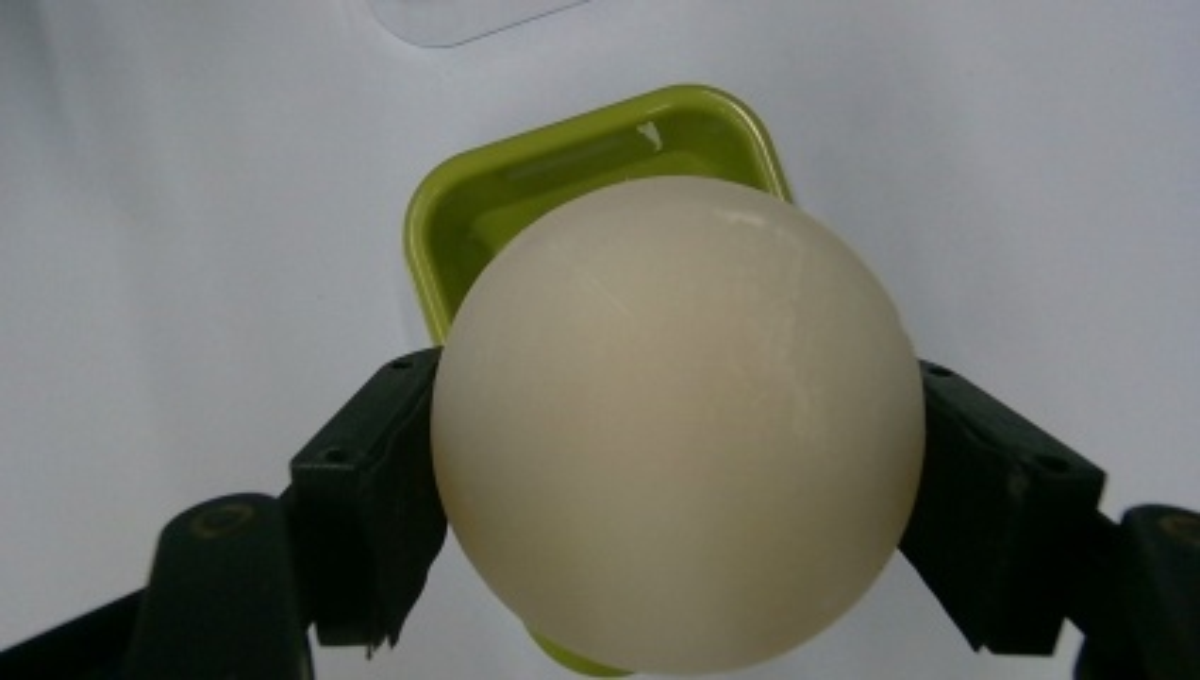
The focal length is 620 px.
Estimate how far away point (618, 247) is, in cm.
7.2
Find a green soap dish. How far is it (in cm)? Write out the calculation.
Pixel: (680, 131)
Edges: (408, 265), (757, 122)
Span in the image = sqrt((757 - 408)^2 + (265 - 122)^2) = 377 px
Physical span: about 9.1 cm
Depth = focal length * physical span / span in the image = 620 * 9.1 / 377 = 15.0 cm
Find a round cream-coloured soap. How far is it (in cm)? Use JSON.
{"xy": [680, 417], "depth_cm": 6.9}
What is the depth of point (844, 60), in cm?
19.0
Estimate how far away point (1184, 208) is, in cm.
18.7
